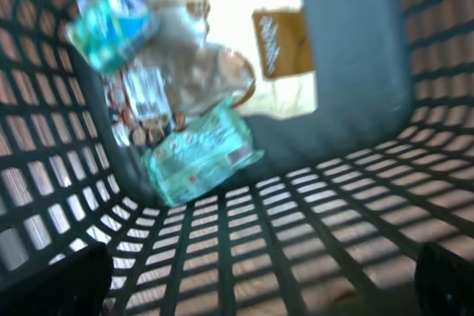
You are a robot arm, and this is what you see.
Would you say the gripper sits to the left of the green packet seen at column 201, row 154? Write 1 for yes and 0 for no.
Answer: 0
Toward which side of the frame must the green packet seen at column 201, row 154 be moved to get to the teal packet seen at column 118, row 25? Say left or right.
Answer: left
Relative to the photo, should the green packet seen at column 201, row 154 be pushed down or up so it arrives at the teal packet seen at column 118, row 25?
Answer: up
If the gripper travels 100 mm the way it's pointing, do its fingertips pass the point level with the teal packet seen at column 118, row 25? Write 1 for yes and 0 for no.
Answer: 0
